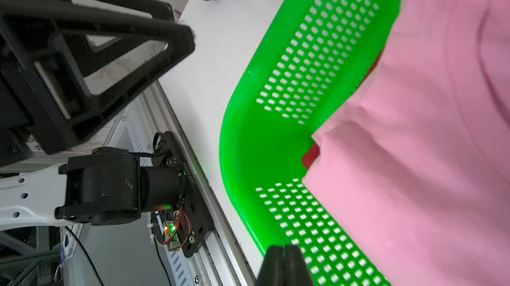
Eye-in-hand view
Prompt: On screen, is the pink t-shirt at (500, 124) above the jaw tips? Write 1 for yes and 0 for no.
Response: 1

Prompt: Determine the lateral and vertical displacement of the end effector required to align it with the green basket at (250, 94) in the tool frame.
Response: left 2.4 cm and up 0.5 cm

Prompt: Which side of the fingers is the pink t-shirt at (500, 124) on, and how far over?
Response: right 12.0 cm

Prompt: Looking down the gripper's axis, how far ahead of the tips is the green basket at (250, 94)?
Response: 14.0 cm

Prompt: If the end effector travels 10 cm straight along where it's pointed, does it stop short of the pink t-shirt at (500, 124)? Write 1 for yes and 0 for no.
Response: 0

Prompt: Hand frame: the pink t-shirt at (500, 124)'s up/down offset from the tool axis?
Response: up 2.2 cm

